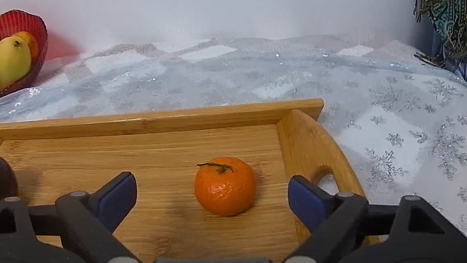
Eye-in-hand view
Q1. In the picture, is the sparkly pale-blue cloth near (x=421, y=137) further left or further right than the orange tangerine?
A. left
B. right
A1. B

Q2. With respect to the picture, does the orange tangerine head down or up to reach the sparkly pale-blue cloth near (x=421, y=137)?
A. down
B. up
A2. B

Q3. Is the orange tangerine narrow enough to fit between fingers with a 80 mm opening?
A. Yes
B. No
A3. A

